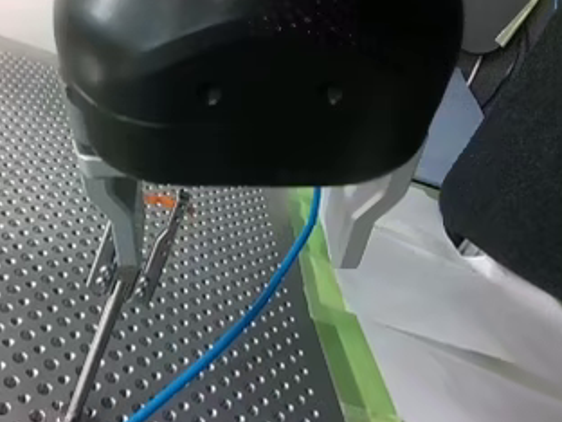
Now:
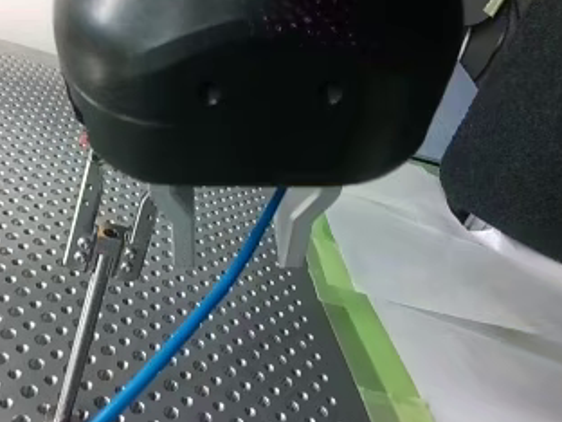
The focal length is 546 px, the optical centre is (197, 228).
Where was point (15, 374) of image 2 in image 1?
[32, 372]
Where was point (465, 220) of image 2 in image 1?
[460, 245]
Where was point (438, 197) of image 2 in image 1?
[436, 222]
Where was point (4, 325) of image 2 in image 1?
[24, 327]
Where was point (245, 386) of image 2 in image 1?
[237, 396]
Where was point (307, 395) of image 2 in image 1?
[292, 407]
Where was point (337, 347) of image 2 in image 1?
[324, 363]
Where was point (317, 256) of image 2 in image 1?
[313, 275]
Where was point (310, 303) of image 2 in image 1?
[303, 320]
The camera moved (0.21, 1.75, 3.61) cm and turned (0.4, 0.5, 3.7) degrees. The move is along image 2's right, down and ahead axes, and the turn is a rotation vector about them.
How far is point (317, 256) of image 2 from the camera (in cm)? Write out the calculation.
Match in image 1: (313, 275)
Lens distortion: small
With the camera's turn undone = (313, 275) rotated by (-0.4, -0.5, -3.7) degrees = (311, 271)
Parallax in y = 271 - 256 = 15 px
Pixels from centre = 271 - 228 = 43 px
Depth = (focal length * move down - pixels from centre * move ahead) / parallax = (546 * 1.75 - 43 * 3.61) / 15 = (955.5 - 155.23) / 15 = 800.27 / 15 = 53.4 cm
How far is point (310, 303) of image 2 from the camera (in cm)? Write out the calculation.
Match in image 1: (303, 320)
Lens distortion: small
With the camera's turn undone = (303, 320) rotated by (-0.4, -0.5, -3.7) degrees = (304, 317)
Parallax in y = 317 - 303 = 14 px
Pixels from centre = 317 - 228 = 89 px
Depth = (focal length * move down - pixels from centre * move ahead) / parallax = (546 * 1.75 - 89 * 3.61) / 14 = (955.5 - 321.29) / 14 = 634.21 / 14 = 45.3 cm
